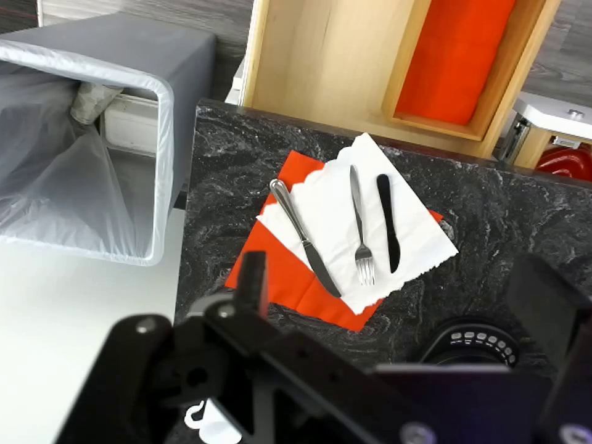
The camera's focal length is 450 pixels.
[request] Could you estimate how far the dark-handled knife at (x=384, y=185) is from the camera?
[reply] approx. 24.7 in
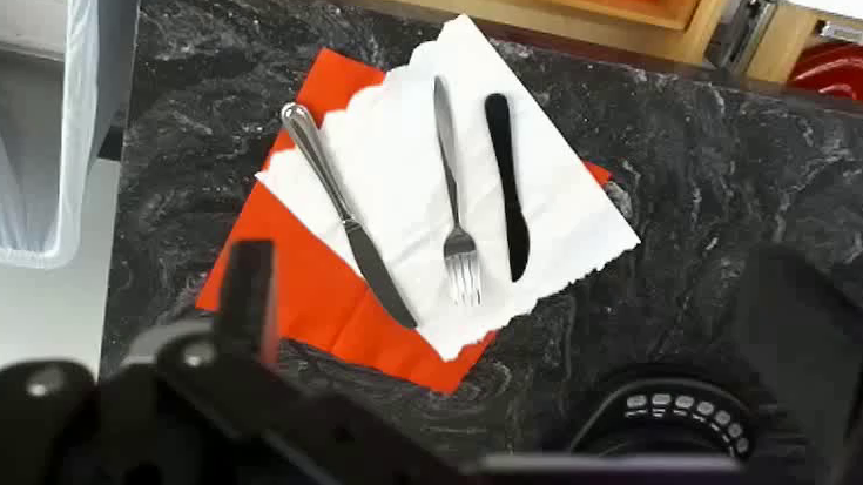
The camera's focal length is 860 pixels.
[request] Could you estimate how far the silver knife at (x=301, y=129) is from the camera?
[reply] approx. 24.7 in
